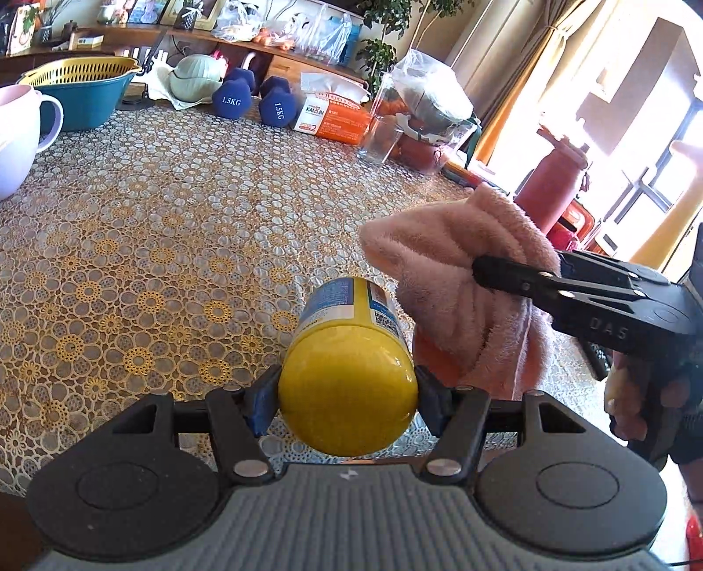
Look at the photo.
lens-to-yellow container at (347,378) distance - 11.2 centimeters.
camera distance the round table at (154,229) minus the fluffy pink cloth at (461,286) - 5.3 centimeters.
estimated 3D distance, the round table at (154,229) to the yellow container at (347,378) - 22.0 centimeters.
the spot at pixel (505,248) distance from viewpoint - 18.1 centimeters.
closest to lens, the spot at pixel (285,277) or the spot at pixel (468,273) - The spot at pixel (468,273).
